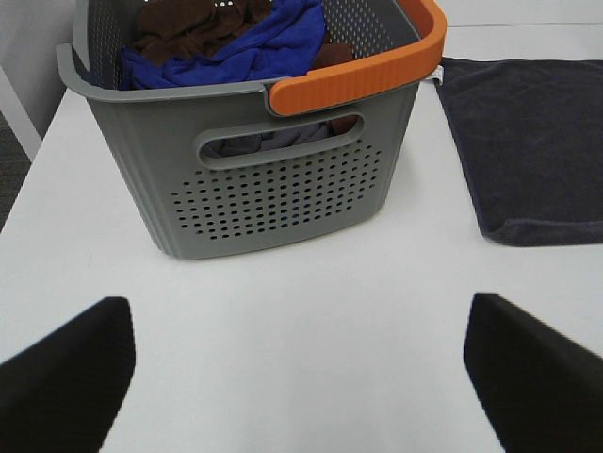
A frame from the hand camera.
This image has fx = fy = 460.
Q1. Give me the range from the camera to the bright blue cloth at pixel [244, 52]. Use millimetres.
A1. 553mm

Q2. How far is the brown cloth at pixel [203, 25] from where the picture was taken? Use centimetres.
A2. 57.6cm

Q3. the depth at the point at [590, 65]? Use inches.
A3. 25.0in

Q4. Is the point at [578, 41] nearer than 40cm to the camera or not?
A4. No

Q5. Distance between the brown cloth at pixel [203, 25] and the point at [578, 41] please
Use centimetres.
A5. 53.0cm

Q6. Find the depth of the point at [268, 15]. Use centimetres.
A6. 59.6cm

